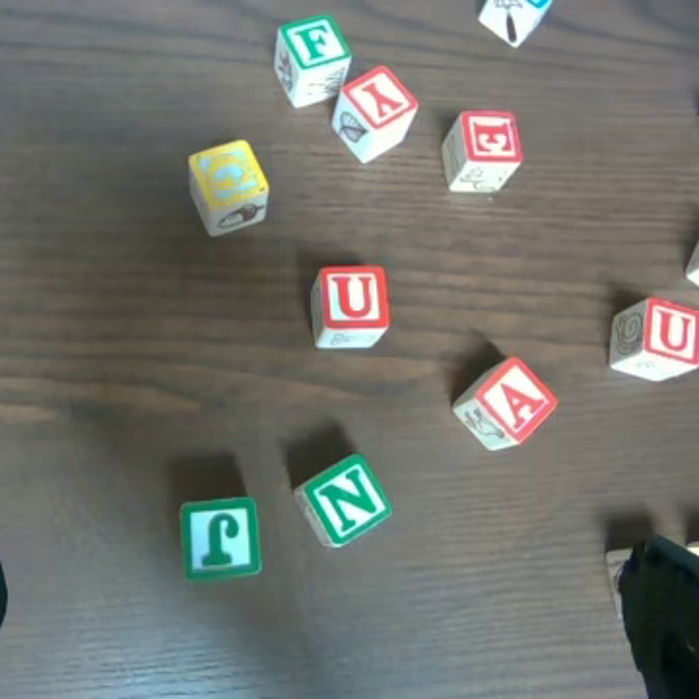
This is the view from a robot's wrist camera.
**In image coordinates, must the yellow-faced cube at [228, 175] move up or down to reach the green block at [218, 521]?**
down

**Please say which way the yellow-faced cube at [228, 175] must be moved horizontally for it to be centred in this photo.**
right

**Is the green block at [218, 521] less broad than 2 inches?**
yep

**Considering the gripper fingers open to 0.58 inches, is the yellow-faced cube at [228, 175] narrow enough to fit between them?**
nope

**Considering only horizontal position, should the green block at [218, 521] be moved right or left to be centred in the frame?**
right

